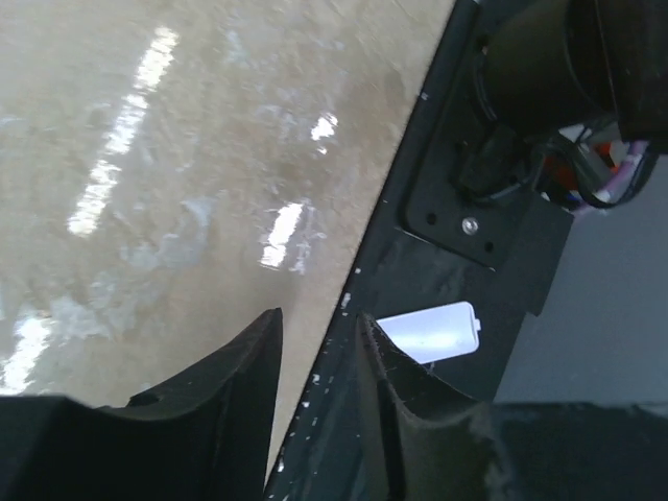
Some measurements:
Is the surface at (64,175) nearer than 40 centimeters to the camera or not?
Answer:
yes
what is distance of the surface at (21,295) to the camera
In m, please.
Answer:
That's 0.164 meters.
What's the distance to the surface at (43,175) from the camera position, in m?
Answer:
The depth is 0.163 meters.
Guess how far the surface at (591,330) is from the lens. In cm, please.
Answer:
Somewhere near 26.7 centimeters.
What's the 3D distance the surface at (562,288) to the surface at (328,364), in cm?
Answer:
Approximately 15.7 centimeters.
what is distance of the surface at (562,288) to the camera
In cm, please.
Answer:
25.5 centimeters or so.
